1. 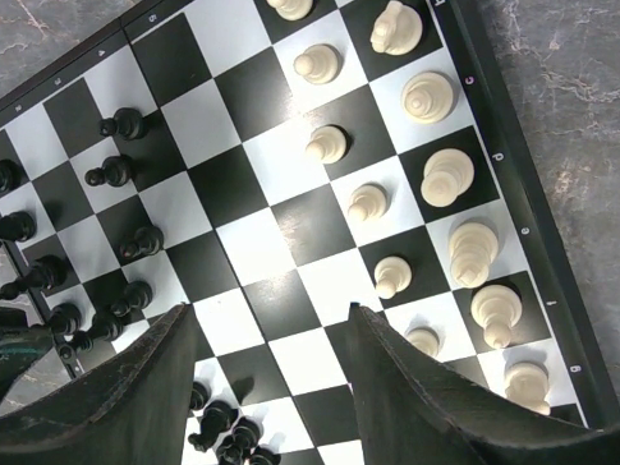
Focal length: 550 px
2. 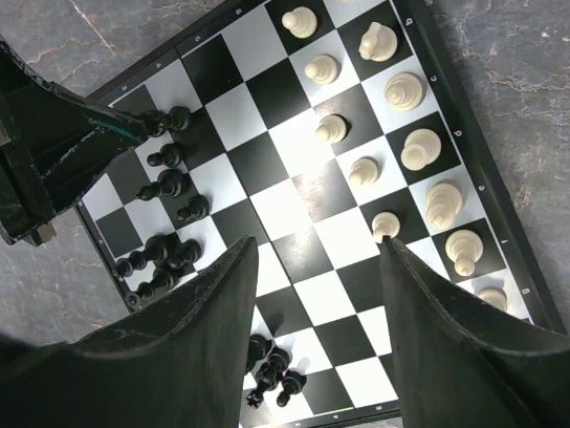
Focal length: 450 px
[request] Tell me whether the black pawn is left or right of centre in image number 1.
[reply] left
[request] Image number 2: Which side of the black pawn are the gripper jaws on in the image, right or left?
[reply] right
